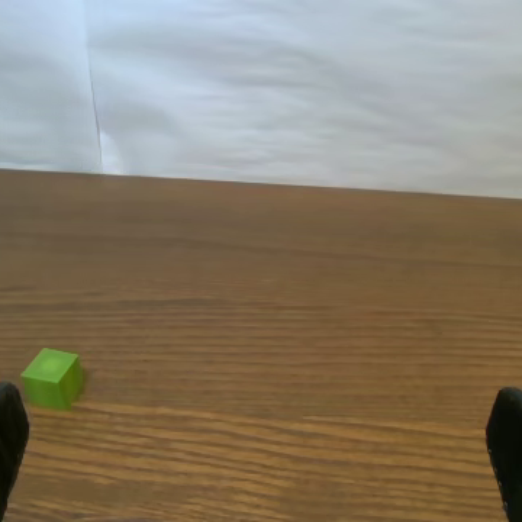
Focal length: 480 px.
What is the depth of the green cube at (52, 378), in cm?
29.9
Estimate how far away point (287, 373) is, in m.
0.345
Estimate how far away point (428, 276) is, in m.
0.462
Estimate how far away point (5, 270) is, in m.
0.440
